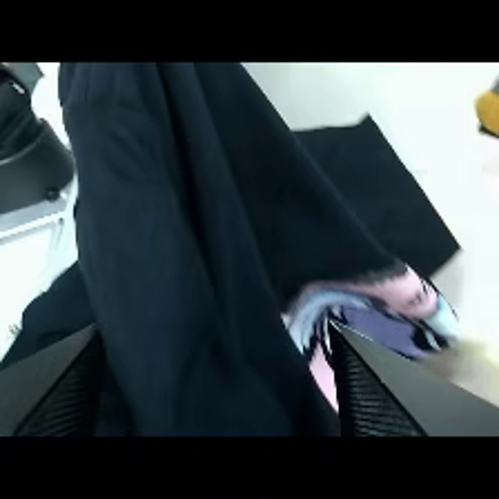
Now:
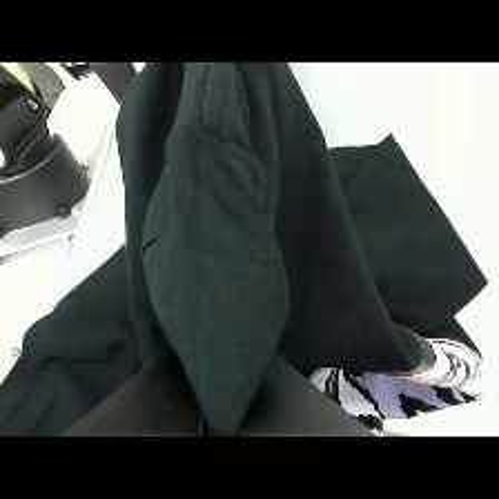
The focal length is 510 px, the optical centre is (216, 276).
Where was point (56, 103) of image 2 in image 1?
[35, 89]
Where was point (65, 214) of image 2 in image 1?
[54, 197]
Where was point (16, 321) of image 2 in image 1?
[12, 303]
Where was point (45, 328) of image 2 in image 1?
[43, 305]
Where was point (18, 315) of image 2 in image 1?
[13, 296]
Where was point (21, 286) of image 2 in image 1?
[13, 269]
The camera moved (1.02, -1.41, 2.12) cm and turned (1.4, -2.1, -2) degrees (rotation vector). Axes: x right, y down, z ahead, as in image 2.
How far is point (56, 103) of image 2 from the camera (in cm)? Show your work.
Match in image 1: (35, 89)
Lens distortion: small
Without the rotation = (35, 89) rotated by (-1.4, 2.1, 2) degrees = (63, 99)
Disparity in x = 63 − 56 = 7 px, too small to triangulate
Estimated depth ≈ 105.0 cm
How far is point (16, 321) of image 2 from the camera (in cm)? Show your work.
Match in image 1: (12, 303)
Lens distortion: small
Without the rotation = (12, 303) rotated by (-1.4, 2.1, 2) degrees = (32, 308)
Disparity in x = 32 − 16 = 16 px
Pixels from centre = 32 − 216 = -184 px
Depth = (focal length × move right − pixels from centre × move ahead) / disparity = (510 × 1.02 − (-184) × 2.12) / 16 = (520.2 − (-390.08)) / 16 = 910.28 / 16 = 56.9 cm
